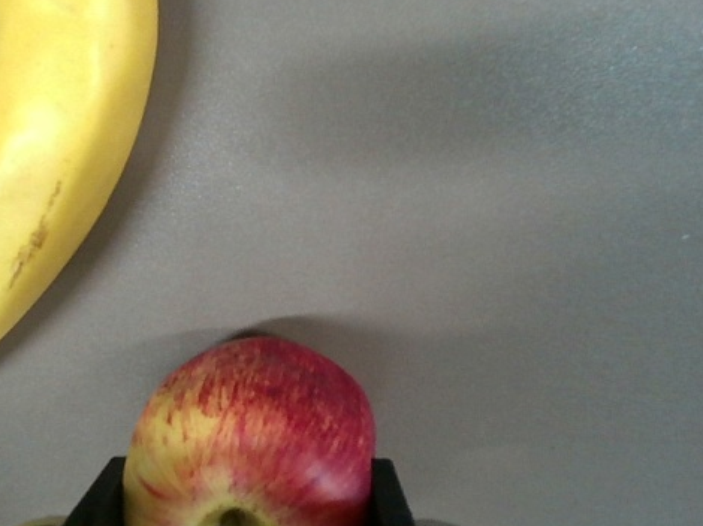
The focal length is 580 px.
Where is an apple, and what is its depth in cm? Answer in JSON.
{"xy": [253, 450], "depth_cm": 12.9}
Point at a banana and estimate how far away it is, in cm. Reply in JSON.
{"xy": [39, 160], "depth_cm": 13.7}
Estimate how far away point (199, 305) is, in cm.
18.2
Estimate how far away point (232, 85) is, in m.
0.17
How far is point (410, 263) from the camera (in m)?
0.17
